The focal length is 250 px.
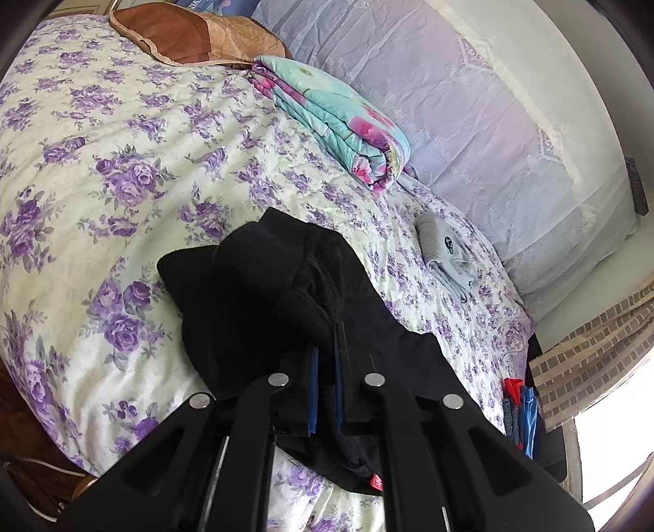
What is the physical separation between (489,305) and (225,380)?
95.9 cm

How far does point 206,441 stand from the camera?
0.054 m

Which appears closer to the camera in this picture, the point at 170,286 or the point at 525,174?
the point at 170,286

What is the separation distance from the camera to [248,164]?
0.847 feet

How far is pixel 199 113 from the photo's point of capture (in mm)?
252

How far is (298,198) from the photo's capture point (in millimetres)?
315

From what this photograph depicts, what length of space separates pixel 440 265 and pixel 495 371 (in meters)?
0.397

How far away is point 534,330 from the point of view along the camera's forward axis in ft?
2.908

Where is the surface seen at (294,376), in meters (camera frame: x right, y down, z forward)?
(-0.011, 0.039, 0.085)

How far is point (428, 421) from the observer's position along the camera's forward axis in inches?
2.55

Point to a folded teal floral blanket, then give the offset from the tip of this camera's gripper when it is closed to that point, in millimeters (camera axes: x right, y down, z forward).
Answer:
(335, 122), offset (24, -350, 348)

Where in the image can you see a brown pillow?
(196, 37)

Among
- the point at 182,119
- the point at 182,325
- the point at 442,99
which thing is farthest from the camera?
the point at 442,99

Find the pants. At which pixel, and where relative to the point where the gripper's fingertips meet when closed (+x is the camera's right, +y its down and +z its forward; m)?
(266, 286), offset (-0.029, -0.026, -0.005)

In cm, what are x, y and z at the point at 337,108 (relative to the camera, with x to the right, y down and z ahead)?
(2.7, -34.5, 46.3)

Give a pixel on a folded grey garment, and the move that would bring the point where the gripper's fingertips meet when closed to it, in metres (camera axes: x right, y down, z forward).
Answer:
(445, 254), offset (0.311, -0.073, 0.466)

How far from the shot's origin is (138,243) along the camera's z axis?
0.386 ft

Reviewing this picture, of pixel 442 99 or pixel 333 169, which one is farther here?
pixel 442 99

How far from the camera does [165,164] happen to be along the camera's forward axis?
0.176 m

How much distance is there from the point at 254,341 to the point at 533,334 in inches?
53.19

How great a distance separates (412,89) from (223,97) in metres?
0.686
